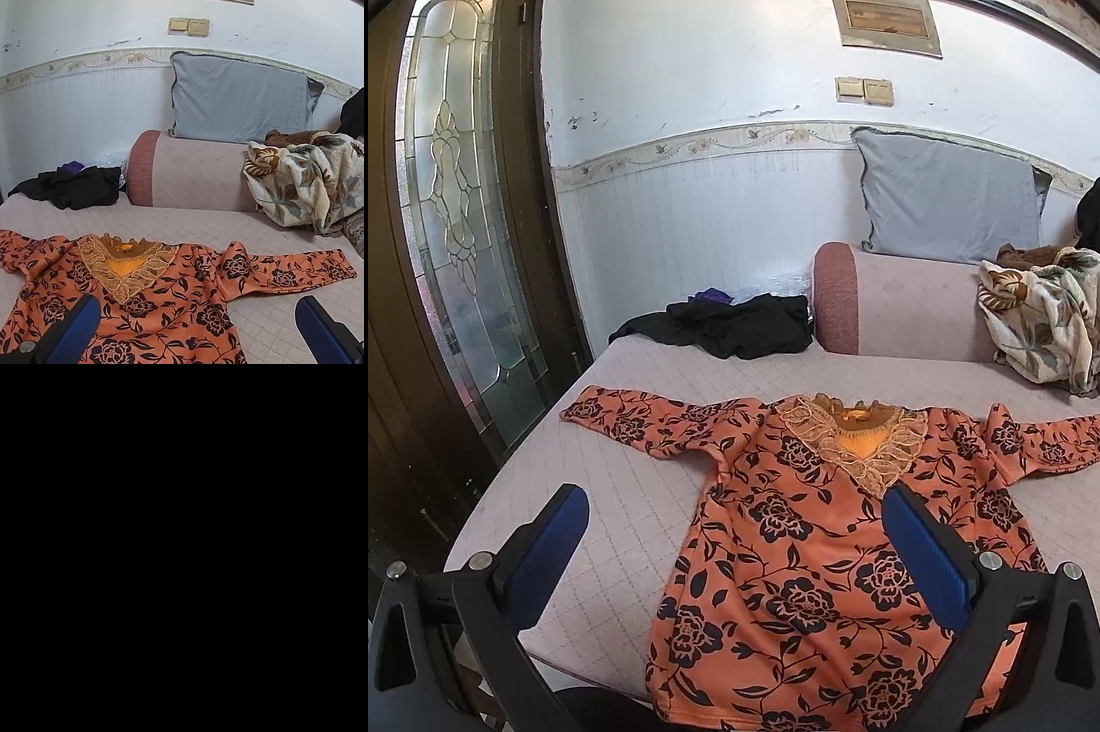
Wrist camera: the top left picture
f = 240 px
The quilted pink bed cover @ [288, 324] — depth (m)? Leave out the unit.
0.347

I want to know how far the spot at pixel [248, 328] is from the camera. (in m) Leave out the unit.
0.347

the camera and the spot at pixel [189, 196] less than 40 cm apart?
no

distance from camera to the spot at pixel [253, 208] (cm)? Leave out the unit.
76.8

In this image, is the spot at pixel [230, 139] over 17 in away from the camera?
yes

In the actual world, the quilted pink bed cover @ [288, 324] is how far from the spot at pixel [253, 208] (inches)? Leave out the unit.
18.0

